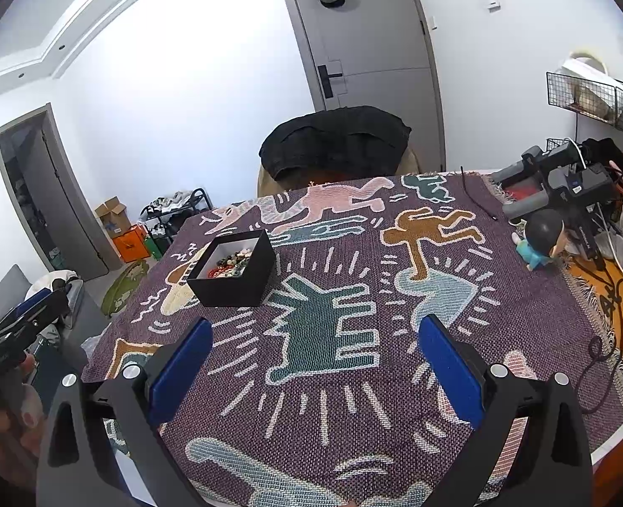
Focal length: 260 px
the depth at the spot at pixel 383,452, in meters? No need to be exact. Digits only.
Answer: 0.17
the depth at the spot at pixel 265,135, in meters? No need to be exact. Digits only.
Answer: 1.70
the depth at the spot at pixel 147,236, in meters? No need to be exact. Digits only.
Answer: 2.11
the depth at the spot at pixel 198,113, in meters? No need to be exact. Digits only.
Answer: 1.59
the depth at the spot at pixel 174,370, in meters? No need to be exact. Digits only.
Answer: 0.08
